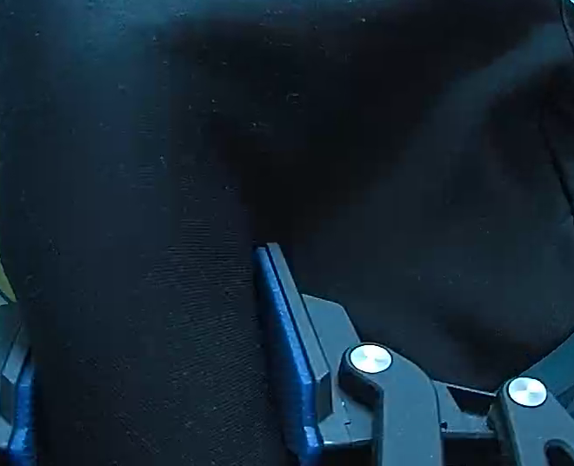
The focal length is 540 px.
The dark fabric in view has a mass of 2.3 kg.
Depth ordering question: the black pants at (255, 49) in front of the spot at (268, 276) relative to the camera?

no

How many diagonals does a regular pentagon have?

A regular pentagon has five diagonals.

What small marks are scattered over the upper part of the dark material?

Tiny pale specks

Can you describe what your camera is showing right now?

Dark fabric fills most of the view, with soft folds and small pale specks on it. My gripper's grey fingers with blue pads are at the bottom, with part of the fabric between them.

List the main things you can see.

Dark fabric, gripper fingers with blue pads

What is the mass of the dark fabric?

2.3 kg

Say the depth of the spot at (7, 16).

about 95mm

